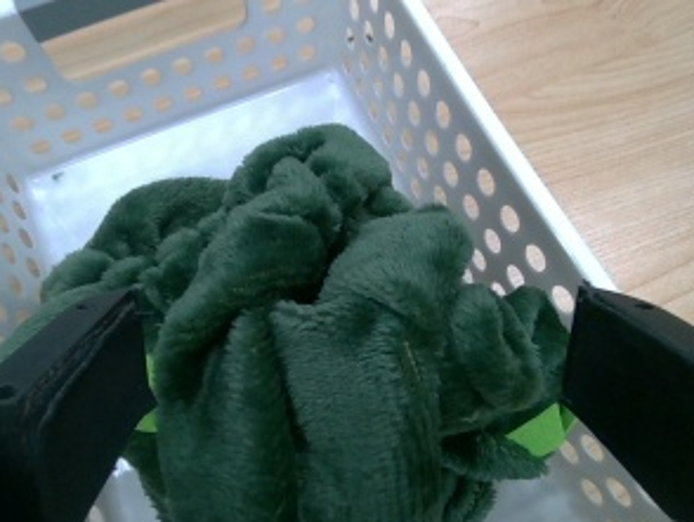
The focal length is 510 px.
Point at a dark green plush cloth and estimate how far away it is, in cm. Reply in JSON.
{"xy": [355, 372], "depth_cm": 9.8}
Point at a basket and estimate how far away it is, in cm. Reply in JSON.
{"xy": [22, 145], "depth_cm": 21.5}
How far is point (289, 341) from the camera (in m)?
0.10
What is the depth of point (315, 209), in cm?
12.6
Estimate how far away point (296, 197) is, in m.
0.13
